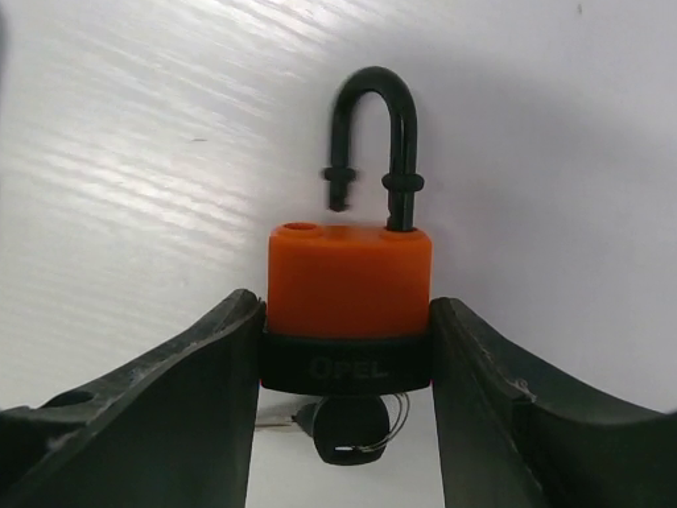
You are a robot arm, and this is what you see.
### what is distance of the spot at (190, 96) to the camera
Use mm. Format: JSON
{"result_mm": 149}

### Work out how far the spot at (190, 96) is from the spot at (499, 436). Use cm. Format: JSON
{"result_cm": 12.3}

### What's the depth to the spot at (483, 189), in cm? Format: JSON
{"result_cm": 15.9}

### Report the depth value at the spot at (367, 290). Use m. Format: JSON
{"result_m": 0.131}

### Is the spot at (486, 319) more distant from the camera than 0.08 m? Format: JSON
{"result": true}

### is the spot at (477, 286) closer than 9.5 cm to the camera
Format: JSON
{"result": false}

